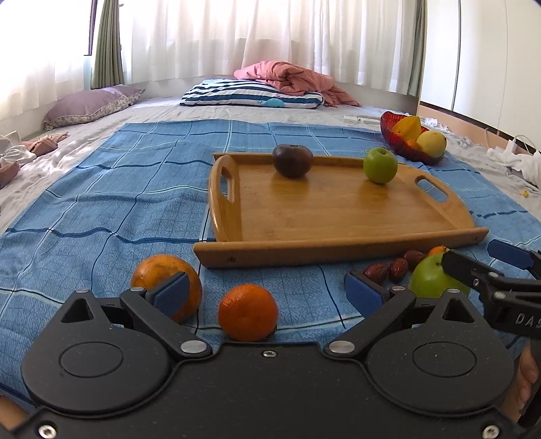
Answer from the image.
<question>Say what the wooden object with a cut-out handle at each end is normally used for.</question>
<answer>Carrying or serving food</answer>
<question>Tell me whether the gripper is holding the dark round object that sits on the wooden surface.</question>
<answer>No, it isn't holding it</answer>
<question>Could you tell me how far apart the spot at pixel [111, 82] and the larger orange @ [158, 268] really are (cm)?</question>
<answer>171.1cm</answer>
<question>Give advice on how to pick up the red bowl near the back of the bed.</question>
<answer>Keep it level and lift it gently so that nothing inside rolls out.</answer>
